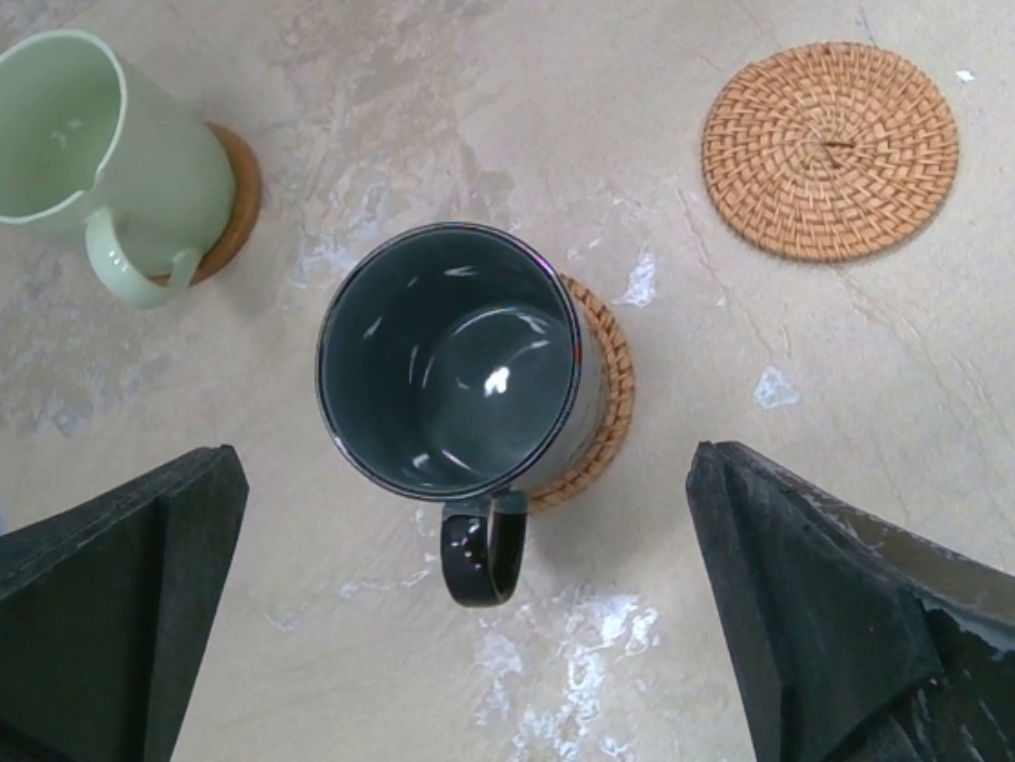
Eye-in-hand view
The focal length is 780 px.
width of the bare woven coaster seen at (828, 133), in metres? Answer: I'd say 0.099 m.
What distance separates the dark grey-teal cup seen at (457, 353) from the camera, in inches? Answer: I'd estimate 13.3 in.
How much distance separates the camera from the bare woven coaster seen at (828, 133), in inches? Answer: Roughly 12.7 in from the viewpoint.
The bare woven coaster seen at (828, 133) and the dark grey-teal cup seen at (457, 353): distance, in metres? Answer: Looks like 0.180 m.
